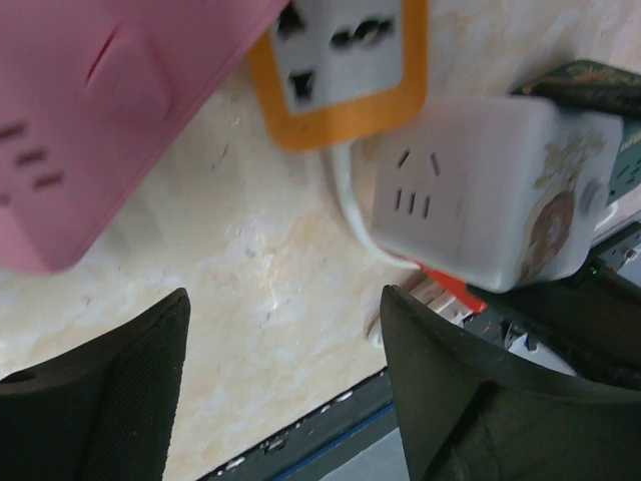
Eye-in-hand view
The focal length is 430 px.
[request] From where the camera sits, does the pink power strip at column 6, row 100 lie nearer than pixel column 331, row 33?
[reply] Yep
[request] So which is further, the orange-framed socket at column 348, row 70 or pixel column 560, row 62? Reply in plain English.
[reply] Pixel column 560, row 62, I'd say.
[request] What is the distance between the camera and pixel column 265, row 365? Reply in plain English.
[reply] That's 251 millimetres.
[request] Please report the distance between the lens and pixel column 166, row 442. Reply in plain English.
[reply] Depth: 117 millimetres.
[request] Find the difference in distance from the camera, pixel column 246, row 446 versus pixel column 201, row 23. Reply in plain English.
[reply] Pixel column 246, row 446 sits 216 millimetres further back.
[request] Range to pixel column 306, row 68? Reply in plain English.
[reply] 113 millimetres or so.
